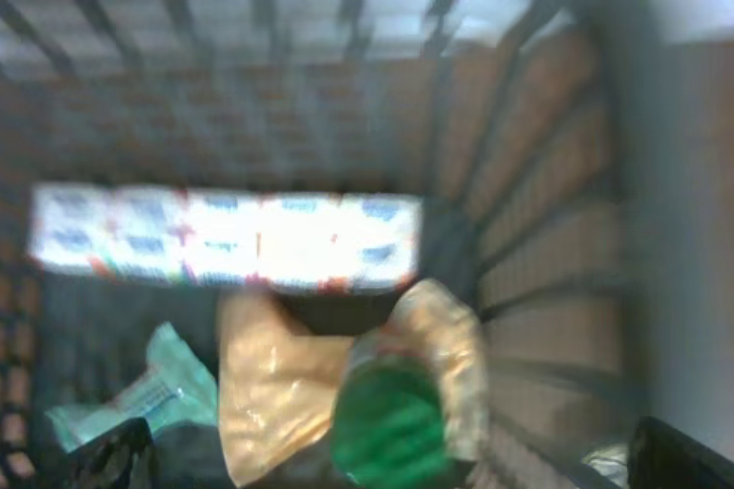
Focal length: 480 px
Prompt: how far to the container near (428, 98) from the fingertips
Roughly is fine.
Response: 22 centimeters

